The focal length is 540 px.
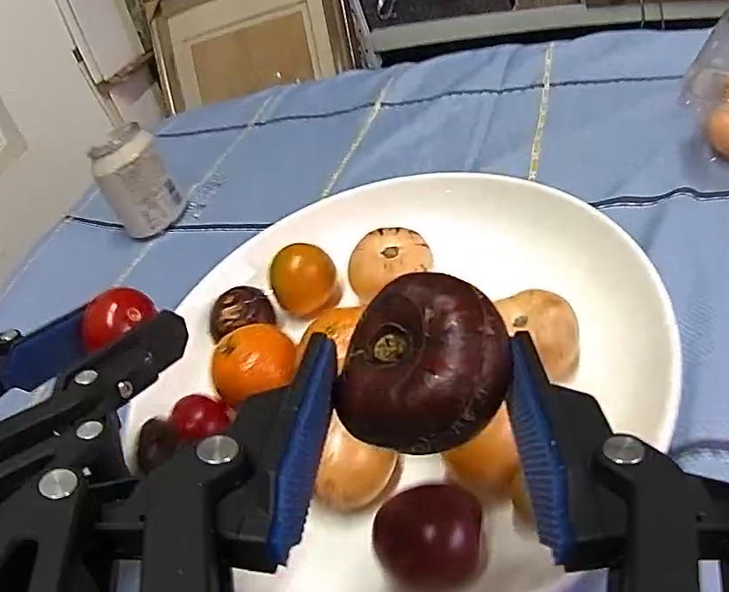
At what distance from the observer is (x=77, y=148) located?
131.9 cm

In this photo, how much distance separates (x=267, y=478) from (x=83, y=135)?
1.54 metres

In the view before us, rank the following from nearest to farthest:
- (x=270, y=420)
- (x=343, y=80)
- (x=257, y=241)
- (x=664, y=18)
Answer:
1. (x=270, y=420)
2. (x=257, y=241)
3. (x=343, y=80)
4. (x=664, y=18)

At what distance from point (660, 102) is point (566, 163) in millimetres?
105

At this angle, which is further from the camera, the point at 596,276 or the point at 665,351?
the point at 596,276

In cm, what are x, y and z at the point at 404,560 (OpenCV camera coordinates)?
(1.1, 8.8, 16.4)

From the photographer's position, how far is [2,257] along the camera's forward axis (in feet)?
3.86

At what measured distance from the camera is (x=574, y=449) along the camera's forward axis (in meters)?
0.08

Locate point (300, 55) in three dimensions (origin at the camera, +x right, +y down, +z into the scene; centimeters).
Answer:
(-16.8, -58.8, 123.8)

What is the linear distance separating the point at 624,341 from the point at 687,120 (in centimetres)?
21.6

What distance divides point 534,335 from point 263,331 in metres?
0.12

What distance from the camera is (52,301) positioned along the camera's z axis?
43.3 centimetres

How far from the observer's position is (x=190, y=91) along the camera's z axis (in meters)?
1.43

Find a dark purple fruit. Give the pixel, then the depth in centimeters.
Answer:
(427, 364), 11.1 centimeters

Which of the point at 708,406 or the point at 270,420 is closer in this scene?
the point at 270,420

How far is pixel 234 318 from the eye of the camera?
0.28 metres

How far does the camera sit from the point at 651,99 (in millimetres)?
350

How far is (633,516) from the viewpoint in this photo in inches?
2.55
